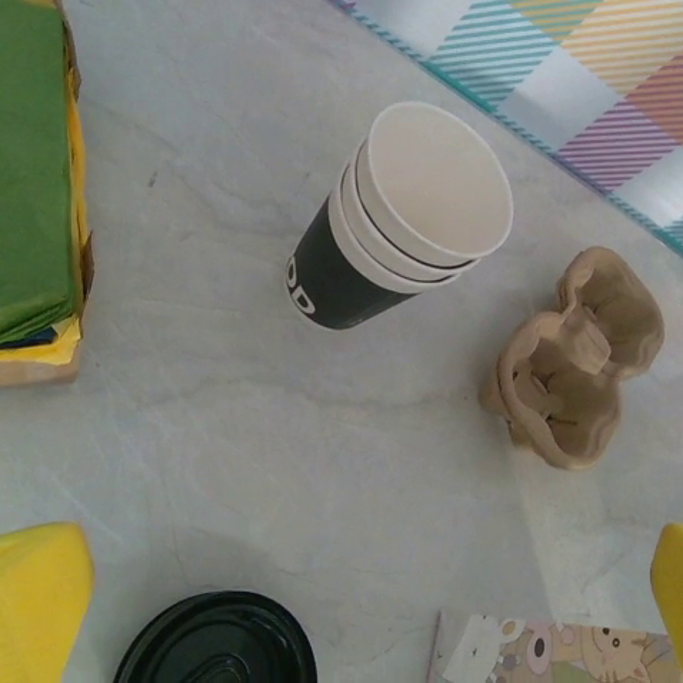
> Sliding the camera sideways to get the round black plastic lid out of the shot quickest, which way should it move, right or left?
right
> Which of the top cup or the round black plastic lid would a right-to-left scan of the image pass over first?
the top cup
> Should I advise someone starting from the brown pulp cup carrier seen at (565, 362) to search to the left in the image for the top cup?
yes
> Which side of the photo, top or bottom, should a crop start from so that the brown pulp cup carrier disappears before the round black plastic lid?
top
> Which of the brown pulp cup carrier or the top cup has the larger y coordinate if y increases upward in the image?
the top cup
> Would a camera move just long enough to touch the brown pulp cup carrier be too short to touch the round black plastic lid?
no
